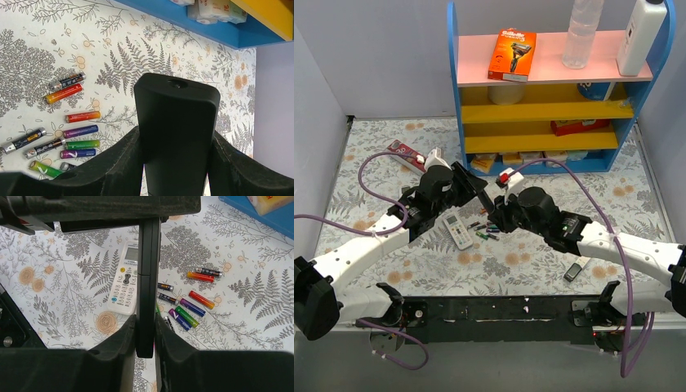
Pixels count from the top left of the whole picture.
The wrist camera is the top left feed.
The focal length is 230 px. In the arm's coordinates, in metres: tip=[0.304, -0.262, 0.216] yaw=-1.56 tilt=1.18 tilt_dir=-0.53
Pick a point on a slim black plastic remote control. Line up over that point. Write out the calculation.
Slim black plastic remote control: pixel (177, 109)
Spot straight below the gripper: (47, 124)
Gap right in the image ≈ -0.036 m (as if seen from straight overhead; perspective puts the point's pixel right of the landing spot)
Gap up in the image ≈ 0.013 m
Image right, in the arm's axes = (cos(yaw), sin(yaw)) = (cos(-1.56), sin(-1.56)) = (0.011, -1.000)
Image up, in the arm's axes = (-sin(yaw), cos(yaw)) = (1.000, 0.011)
Move = gap right * image right + gap up * image up = -0.036 * (0.011, -1.000) + 0.013 * (1.000, 0.011) = (0.013, 0.036) m
New position = tip + move = (0.304, -0.262) + (0.013, 0.036) = (0.317, -0.226) m
Length of the move = sqrt(0.013^2 + 0.036^2) = 0.038 m
Already lined up (within 0.02 m)? 0.038 >= 0.02, so no
